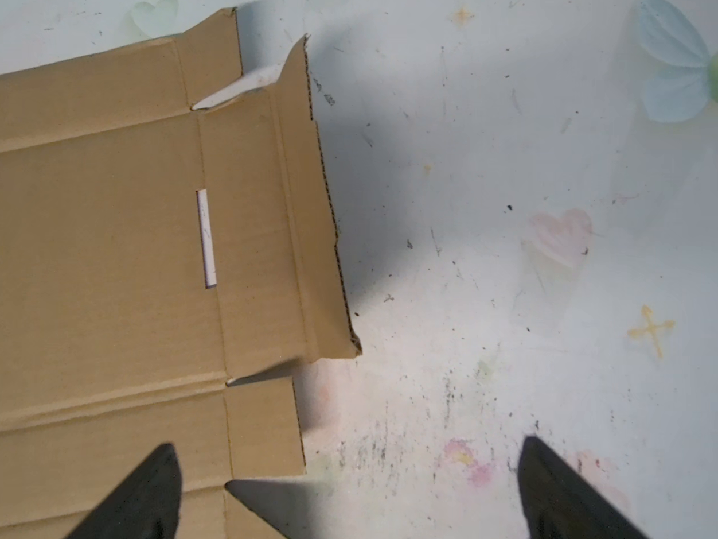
1. how far the slit @ (202, 195) from gripper fingers
Report lengths in mm. Just the number.
191
2. Looking down the gripper's axis, how far ahead of the tips is the cardboard @ (10, 333) (mm)? Just the number.
122
3. From the jaws, how far left or right is the cardboard @ (10, 333) (mm)?
204 to the left
